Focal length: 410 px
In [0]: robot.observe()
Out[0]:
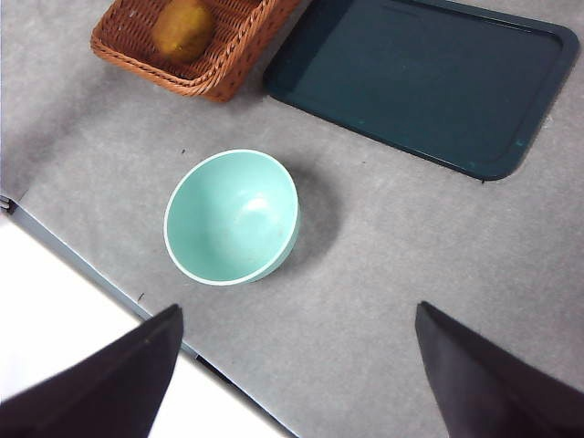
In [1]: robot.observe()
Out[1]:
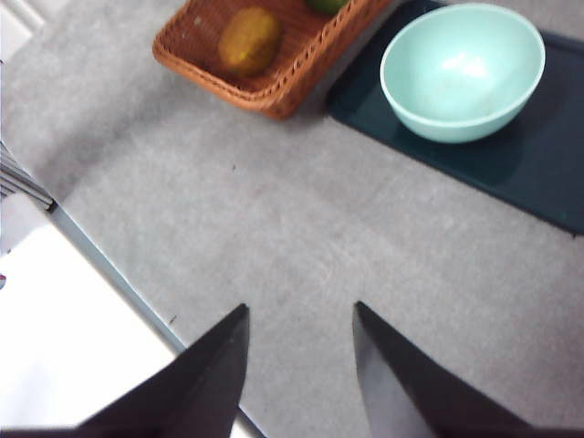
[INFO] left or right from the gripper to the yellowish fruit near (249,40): left
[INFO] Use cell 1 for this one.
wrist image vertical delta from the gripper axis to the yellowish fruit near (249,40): up 3 inches
